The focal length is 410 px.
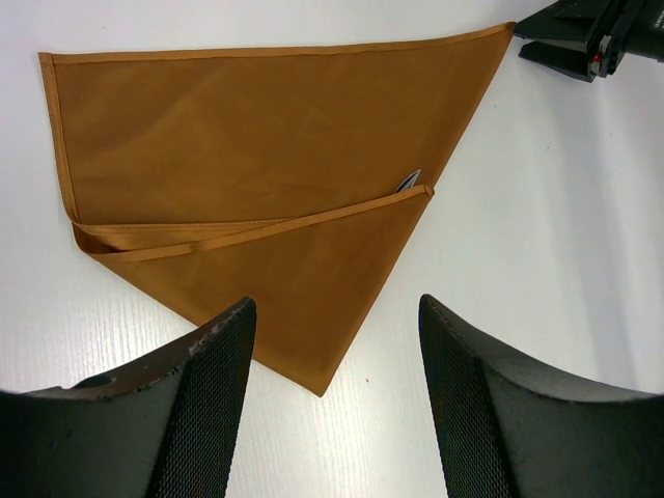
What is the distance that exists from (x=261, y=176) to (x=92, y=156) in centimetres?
13.6

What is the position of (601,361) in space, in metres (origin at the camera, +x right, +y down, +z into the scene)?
(0.310, 0.130, 0.473)

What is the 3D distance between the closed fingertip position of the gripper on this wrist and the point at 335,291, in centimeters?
22.8

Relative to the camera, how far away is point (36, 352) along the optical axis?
301mm

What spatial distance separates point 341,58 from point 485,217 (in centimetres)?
22.2

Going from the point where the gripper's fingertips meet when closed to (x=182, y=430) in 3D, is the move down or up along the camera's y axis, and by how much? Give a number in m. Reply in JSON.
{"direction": "down", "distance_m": 0.018}

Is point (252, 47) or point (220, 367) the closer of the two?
point (220, 367)

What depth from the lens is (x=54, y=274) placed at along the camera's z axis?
30.9 centimetres

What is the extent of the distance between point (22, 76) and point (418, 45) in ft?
1.187

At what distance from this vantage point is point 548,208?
468mm

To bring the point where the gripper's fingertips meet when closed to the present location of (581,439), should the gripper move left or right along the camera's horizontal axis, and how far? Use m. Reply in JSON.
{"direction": "right", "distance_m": 0.032}

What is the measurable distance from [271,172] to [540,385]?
12.87 inches

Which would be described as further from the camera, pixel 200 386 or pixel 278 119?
pixel 278 119

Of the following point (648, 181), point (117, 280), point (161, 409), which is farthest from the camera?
point (648, 181)

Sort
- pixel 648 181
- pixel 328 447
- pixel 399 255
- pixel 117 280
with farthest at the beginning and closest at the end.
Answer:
pixel 648 181 → pixel 399 255 → pixel 328 447 → pixel 117 280

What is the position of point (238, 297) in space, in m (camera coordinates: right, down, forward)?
(-0.085, 0.040, 0.348)

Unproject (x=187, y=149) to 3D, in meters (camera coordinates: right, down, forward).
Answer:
(-0.129, -0.087, 0.348)

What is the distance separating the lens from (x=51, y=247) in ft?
1.018

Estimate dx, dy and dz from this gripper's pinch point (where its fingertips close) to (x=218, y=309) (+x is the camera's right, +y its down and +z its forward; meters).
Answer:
(-0.099, 0.031, 0.192)

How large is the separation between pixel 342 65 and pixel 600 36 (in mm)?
250

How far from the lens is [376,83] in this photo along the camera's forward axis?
411 millimetres

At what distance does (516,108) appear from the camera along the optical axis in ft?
1.533

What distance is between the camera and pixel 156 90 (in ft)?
1.130

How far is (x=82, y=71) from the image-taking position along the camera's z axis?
1.077ft

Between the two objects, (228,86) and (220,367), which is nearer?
(220,367)

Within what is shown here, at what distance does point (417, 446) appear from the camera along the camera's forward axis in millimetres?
390

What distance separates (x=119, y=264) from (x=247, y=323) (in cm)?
23.5
